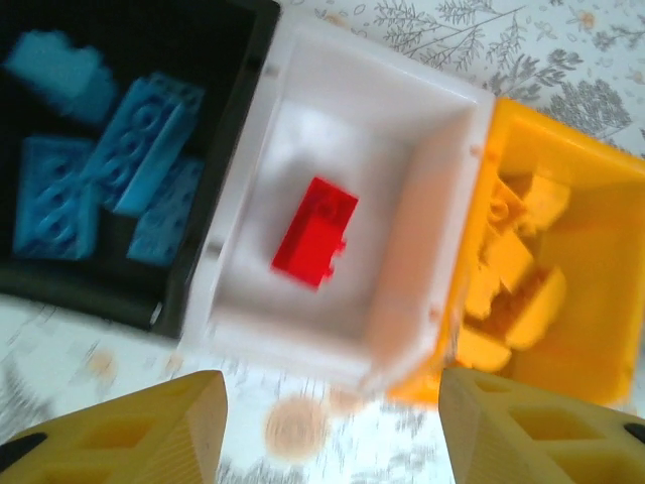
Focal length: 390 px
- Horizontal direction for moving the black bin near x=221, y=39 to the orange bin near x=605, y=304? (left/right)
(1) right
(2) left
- (1)
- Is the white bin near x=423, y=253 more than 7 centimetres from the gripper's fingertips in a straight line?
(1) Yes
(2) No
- (1)
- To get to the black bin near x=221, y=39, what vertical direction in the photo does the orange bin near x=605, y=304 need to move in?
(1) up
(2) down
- (1)
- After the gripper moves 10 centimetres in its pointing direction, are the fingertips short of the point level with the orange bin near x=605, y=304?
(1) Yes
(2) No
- (1)
